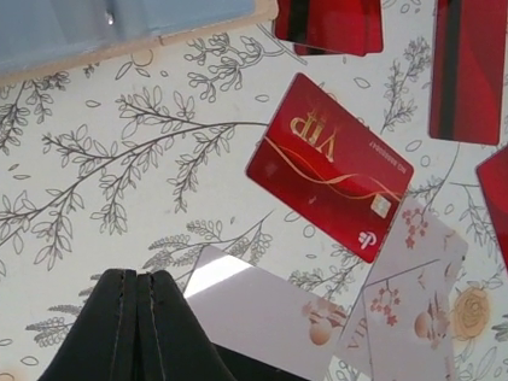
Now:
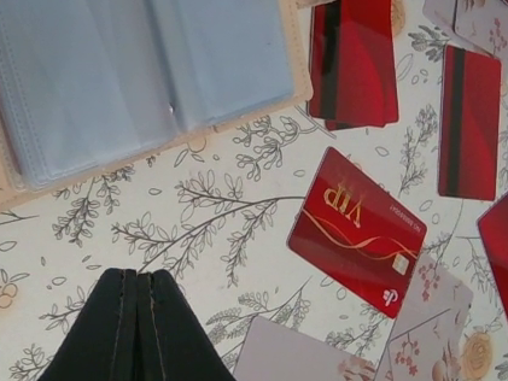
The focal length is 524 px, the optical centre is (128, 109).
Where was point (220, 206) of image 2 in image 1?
[167, 126]
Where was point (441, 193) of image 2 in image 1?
[432, 134]
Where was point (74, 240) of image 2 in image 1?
[0, 147]
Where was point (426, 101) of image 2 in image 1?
[417, 33]
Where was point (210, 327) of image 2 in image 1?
[153, 253]
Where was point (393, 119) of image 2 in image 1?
[377, 49]
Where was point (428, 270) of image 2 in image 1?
[414, 215]
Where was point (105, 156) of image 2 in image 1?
[27, 56]
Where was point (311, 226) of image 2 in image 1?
[275, 155]
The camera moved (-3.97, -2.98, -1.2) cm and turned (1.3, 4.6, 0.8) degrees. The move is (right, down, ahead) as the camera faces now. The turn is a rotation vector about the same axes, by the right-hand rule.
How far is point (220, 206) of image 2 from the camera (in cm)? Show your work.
Match in image 1: (167, 126)
Lens distortion: small
With the camera's turn undone = (167, 126) rotated by (-1.3, -4.6, -0.8) degrees = (125, 138)
Parallax in x = 125 - 220 = -95 px
Pixels from centre = 125 - 128 = -3 px
Depth = (focal length * move right - pixels from centre * move ahead) / parallax = (524 * (-3.97) - (-3) * (-1.2)) / (-95) = (-2080.28 - 3.6) / (-95) = -2083.88 / (-95) = 21.9 cm
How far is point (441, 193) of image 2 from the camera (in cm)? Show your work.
Match in image 1: (432, 134)
Lens distortion: small
With the camera's turn undone = (432, 134) rotated by (-1.3, -4.6, -0.8) degrees = (379, 141)
Parallax in x = 379 - 441 = -62 px
Pixels from centre = 379 - 128 = 251 px
Depth = (focal length * move right - pixels from centre * move ahead) / parallax = (524 * (-3.97) - 251 * (-1.2)) / (-62) = (-2080.28 - (-301.2)) / (-62) = -1779.08 / (-62) = 28.7 cm
